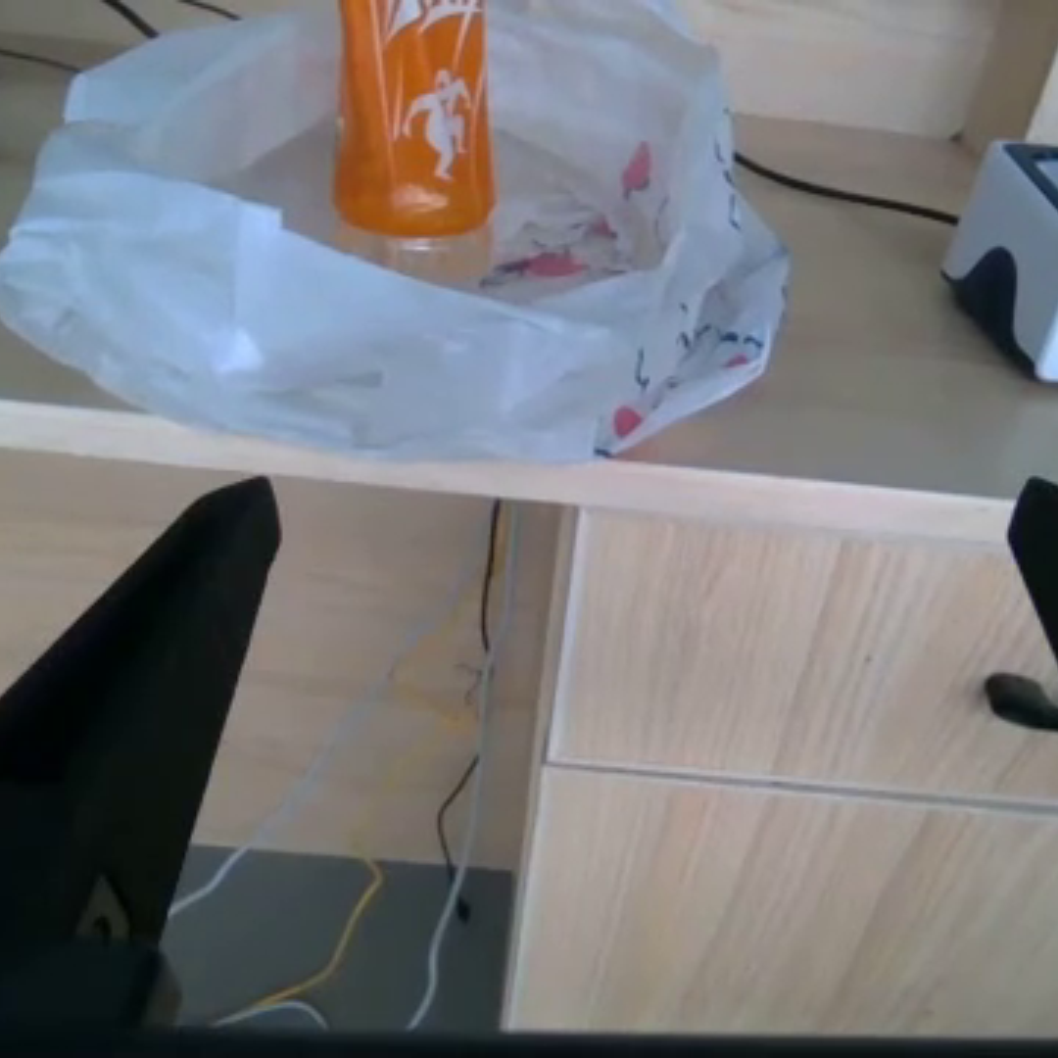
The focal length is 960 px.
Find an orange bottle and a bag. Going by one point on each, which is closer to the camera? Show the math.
Orange bottle: at (415, 180), depth ≈ 37.1 cm
Bag: at (174, 280), depth ≈ 18.3 cm
Comparison: 18.3 < 37.1
Closer: bag
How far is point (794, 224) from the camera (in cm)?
48.0
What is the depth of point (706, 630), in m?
0.335
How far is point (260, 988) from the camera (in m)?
1.050
